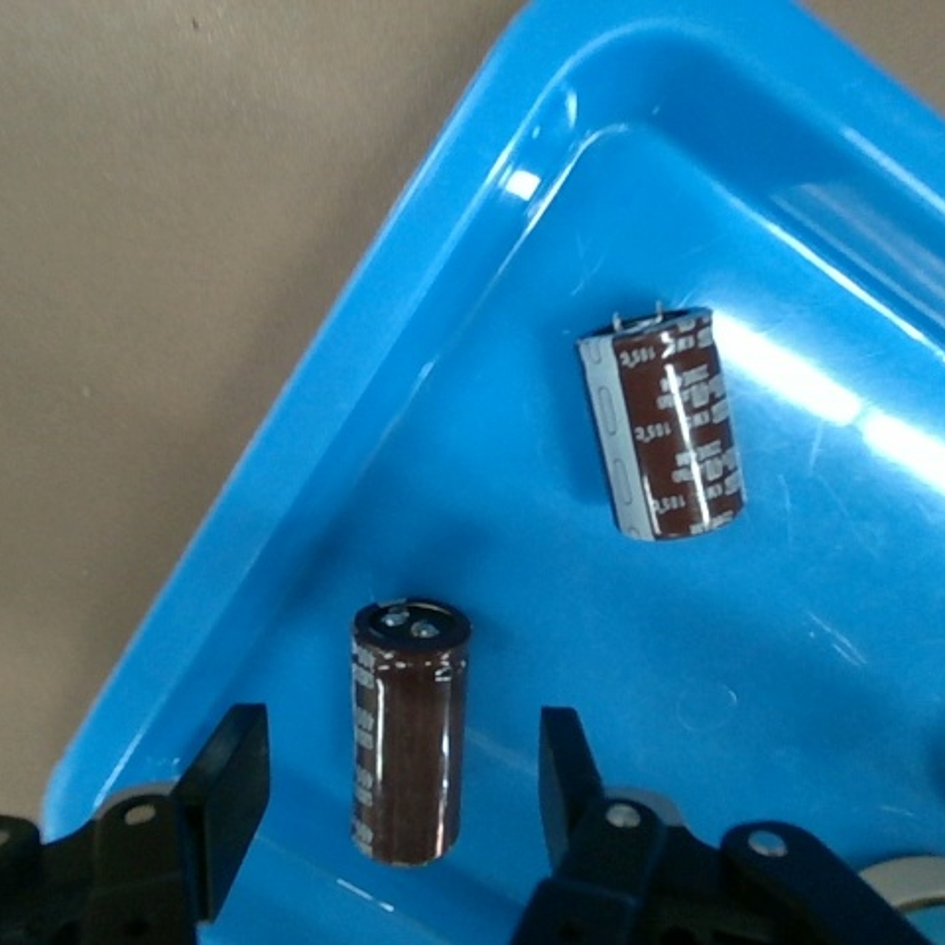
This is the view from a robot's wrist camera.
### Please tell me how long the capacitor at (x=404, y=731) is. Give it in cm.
Approx. 6.3 cm.

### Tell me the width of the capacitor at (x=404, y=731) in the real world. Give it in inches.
Approx. 1.0 in.

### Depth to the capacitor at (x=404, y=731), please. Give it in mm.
Approx. 174 mm.

